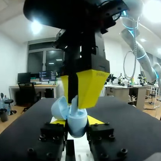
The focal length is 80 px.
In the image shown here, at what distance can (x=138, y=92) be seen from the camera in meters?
1.530

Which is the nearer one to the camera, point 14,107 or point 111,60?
point 14,107

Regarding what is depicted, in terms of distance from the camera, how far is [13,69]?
196.5 centimetres

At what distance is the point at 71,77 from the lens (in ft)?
0.307

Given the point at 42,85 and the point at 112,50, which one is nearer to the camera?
the point at 42,85

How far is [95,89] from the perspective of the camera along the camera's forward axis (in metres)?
0.069

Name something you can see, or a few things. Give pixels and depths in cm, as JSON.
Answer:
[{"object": "small pale blue earbud", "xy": [73, 104], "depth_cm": 8.8}]

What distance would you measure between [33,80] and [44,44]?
146.7 centimetres

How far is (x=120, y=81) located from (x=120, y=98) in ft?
3.339

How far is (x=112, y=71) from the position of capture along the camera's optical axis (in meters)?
2.731

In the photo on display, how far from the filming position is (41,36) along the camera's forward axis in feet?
7.737

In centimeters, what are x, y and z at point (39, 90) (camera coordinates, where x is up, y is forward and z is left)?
(-25.6, 199.1, 112.4)

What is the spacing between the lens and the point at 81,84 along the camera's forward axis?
0.068 meters

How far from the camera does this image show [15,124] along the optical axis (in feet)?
0.709

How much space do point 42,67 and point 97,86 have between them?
305.3 centimetres

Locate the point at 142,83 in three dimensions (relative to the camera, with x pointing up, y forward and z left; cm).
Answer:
(-5.2, 159.4, -157.9)

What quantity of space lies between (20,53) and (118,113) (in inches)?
131.98

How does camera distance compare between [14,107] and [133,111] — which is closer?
[133,111]
